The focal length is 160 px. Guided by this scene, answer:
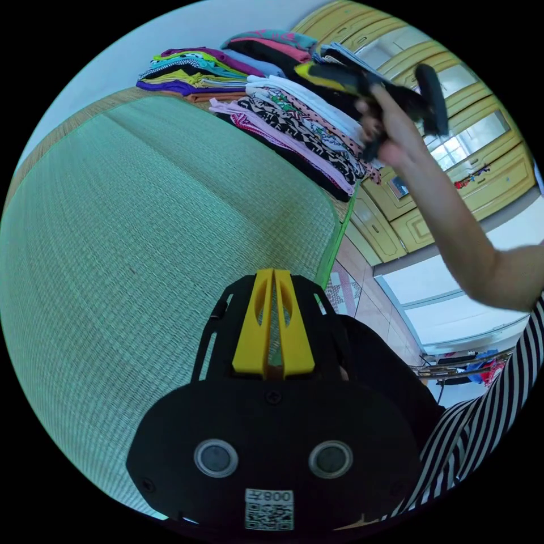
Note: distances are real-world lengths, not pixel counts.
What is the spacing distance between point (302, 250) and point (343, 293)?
1152mm

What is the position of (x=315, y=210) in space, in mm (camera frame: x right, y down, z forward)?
(90, -145, 323)

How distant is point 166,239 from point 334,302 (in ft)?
3.910

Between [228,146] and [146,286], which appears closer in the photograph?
[146,286]

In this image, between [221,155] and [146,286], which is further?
[221,155]

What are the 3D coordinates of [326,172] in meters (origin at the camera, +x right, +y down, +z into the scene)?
(0.133, -0.269, 0.347)

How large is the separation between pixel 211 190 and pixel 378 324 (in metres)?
1.866

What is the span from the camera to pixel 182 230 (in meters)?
0.183

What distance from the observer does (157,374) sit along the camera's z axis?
122mm

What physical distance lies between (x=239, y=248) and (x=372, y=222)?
147.9 cm

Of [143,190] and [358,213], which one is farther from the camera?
[358,213]

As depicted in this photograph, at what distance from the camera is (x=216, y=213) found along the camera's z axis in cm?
21.4

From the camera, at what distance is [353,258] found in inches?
60.01

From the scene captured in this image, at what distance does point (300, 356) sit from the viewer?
66 mm

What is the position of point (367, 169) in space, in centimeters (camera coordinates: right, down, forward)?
(22.7, -26.4, 29.7)

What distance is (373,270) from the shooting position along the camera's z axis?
1.679 meters

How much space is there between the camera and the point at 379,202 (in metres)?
1.072

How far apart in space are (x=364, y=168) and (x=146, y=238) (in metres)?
0.455

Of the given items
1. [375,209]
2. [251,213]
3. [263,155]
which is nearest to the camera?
[251,213]

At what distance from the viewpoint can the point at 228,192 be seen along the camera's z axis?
0.767ft

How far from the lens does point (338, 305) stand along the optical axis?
118.8cm

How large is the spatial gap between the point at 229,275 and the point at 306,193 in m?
0.263

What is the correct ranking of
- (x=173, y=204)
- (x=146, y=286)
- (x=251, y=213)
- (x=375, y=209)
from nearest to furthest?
(x=146, y=286)
(x=173, y=204)
(x=251, y=213)
(x=375, y=209)
